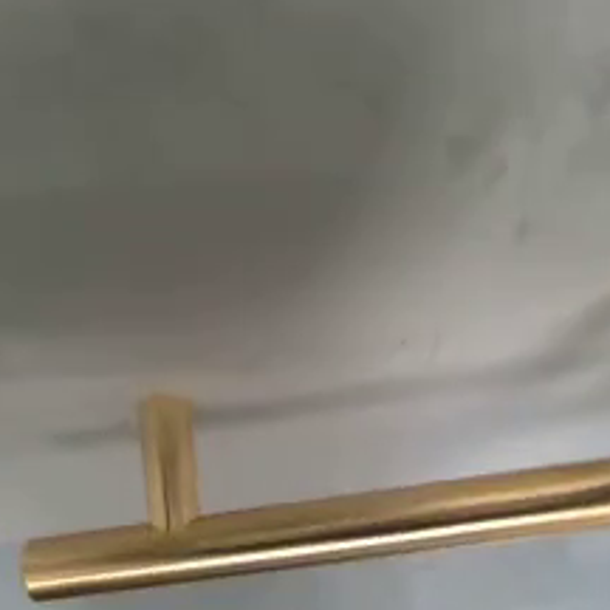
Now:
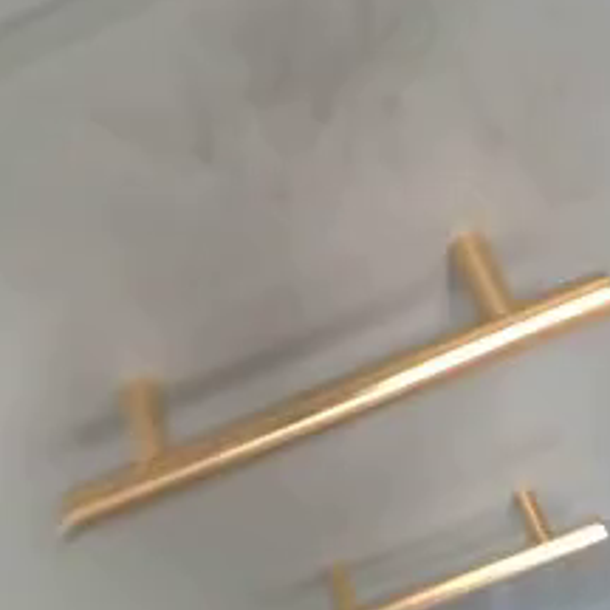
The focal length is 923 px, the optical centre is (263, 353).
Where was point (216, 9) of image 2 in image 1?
out of view
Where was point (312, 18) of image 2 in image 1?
out of view
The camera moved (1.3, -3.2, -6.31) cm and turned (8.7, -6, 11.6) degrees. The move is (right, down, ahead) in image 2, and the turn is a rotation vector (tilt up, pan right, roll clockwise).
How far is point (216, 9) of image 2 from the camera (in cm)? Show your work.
In image 1: out of view, so can't triangulate
Depth by eye ≈ 15.2 cm
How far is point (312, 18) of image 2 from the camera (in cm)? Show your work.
In image 1: out of view, so can't triangulate
Depth by eye ≈ 15.9 cm
